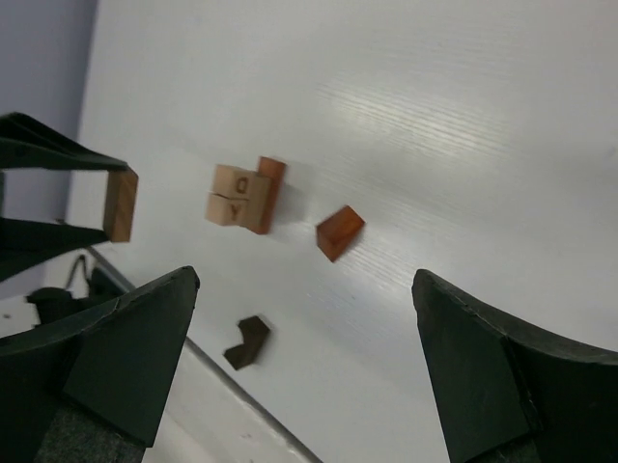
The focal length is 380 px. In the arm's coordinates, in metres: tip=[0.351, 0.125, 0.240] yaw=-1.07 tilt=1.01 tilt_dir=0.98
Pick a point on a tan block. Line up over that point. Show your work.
Tan block: pixel (224, 211)
Where the gripper would land: (467, 246)
Error right in the image ≈ -0.222 m
Error up in the image ≈ 0.032 m
Image right, in the arm's axes = (cos(yaw), sin(yaw)) = (cos(-1.07), sin(-1.07)) = (0.480, -0.877)
Image up, in the arm's axes = (-sin(yaw), cos(yaw)) = (0.877, 0.480)
Move = error right · image right + error up · image up = -0.222 · (0.480, -0.877) + 0.032 · (0.877, 0.480) = (-0.078, 0.210) m
Goal = tip + move = (0.351, 0.125) + (-0.078, 0.210) = (0.273, 0.335) m
Distance to move = √((-0.078)² + 0.210²) = 0.224 m
Lined up before the move (within 0.02 m)? 0.224 ≥ 0.02, so no
